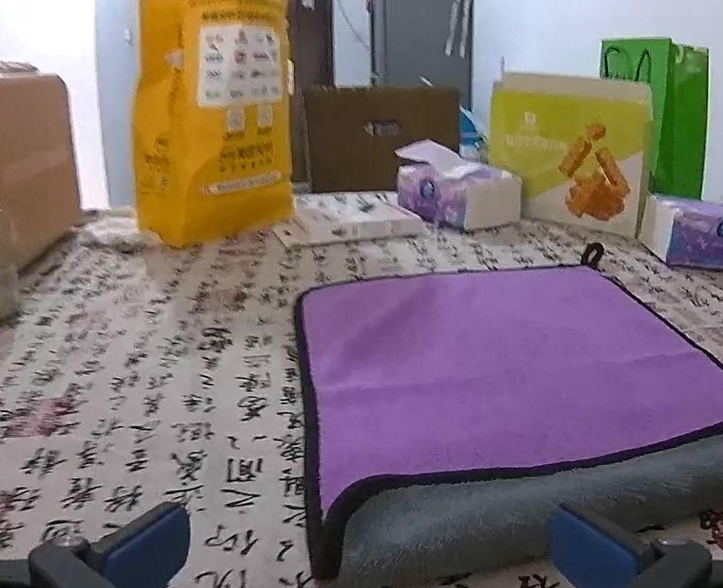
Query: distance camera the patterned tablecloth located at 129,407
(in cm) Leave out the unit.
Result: 32.5
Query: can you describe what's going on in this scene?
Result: it's a table covered with a cloth printed with chinese-style characters, with a purple and grey cloth spread out in front of two gripper fingers. towards the back there's a yellow bag, a tissue box, some cartons and a green bag. part of a room with pale walls shows behind it all.
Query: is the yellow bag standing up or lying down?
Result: it's standing upright on the table.
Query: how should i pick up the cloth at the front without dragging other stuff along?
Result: pinch just the cloth by a dark-trimmed edge or corner and lift it straight up, so you don't grab the table covering underneath.
